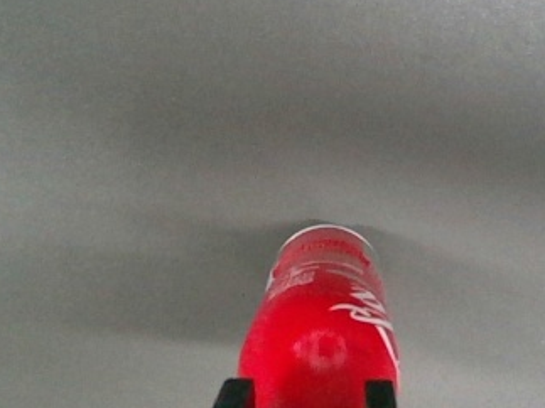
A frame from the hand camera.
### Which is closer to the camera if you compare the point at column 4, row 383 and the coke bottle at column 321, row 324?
The coke bottle at column 321, row 324 is nearer.

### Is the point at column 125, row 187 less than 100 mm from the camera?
No

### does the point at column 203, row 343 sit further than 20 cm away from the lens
Yes

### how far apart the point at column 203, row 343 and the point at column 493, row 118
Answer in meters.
roughly 0.183 m

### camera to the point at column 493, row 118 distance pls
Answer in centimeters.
Estimated at 30.5 cm.

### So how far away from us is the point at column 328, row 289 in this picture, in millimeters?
Maybe 207 mm.

